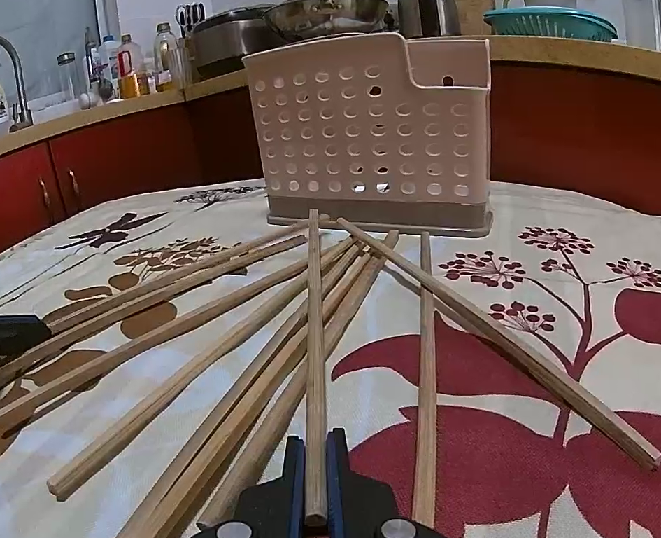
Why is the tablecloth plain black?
It isn't; it's pale with a floral pattern.

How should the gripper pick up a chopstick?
Close the jaws gently around the middle of one stick, keeping clear of its neighbours so they don't get dragged along.

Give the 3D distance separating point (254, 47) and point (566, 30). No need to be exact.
Somewhere around 31 in.

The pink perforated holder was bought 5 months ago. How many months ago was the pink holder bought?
The pink holder was bought 5 months ago.

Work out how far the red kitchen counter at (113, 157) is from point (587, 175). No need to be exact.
That's roughly 37 in.

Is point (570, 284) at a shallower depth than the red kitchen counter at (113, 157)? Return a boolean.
true

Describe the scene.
A gripper is above a kitchen table covered with a floral cloth, where several wooden chopsticks are fanned out in front of a pink perforated holder. Behind the table is a counter with red cabinets, holding bottles, cookware and a teal basket.

